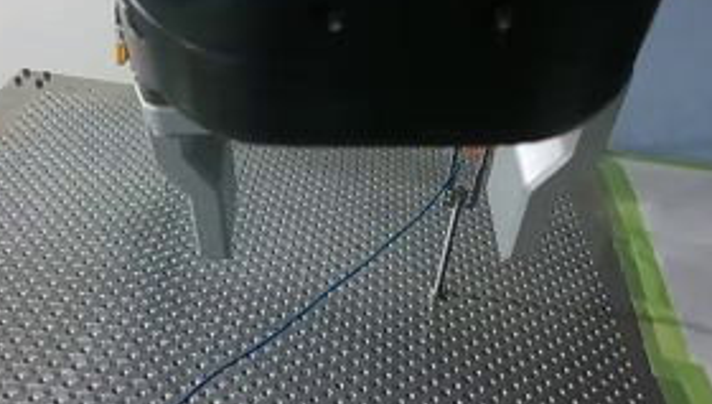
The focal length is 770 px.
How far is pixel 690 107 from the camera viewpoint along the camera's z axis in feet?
4.113

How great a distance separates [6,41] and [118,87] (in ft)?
2.078

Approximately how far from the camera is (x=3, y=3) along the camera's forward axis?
5.015 feet

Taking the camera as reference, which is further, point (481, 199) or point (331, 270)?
point (481, 199)

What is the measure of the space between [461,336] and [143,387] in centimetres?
29.3

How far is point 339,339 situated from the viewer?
2.303ft

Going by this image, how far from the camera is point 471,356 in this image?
0.706 metres

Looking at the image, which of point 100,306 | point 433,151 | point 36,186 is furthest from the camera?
point 433,151

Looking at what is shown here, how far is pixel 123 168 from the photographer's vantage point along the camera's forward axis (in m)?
0.905

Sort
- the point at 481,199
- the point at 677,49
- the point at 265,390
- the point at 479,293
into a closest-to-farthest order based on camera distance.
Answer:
the point at 265,390 → the point at 479,293 → the point at 481,199 → the point at 677,49

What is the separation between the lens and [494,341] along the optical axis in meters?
0.727

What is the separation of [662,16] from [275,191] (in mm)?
860

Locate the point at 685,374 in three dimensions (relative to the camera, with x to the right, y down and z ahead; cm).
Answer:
(29.9, 15.8, 72.5)

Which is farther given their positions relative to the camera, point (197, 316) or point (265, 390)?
point (197, 316)

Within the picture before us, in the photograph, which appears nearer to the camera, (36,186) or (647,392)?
(647,392)

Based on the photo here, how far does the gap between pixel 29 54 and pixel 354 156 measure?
3.034 ft

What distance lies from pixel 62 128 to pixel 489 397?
63.3 centimetres

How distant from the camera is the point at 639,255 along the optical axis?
891mm

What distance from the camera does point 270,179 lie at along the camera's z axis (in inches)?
36.59

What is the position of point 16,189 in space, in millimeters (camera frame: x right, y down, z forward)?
(-377, -14, 839)

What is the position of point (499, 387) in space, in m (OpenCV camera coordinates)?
(0.124, 0.161, 0.676)

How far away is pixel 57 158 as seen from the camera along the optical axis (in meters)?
0.904

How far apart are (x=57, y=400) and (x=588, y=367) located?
46.2cm
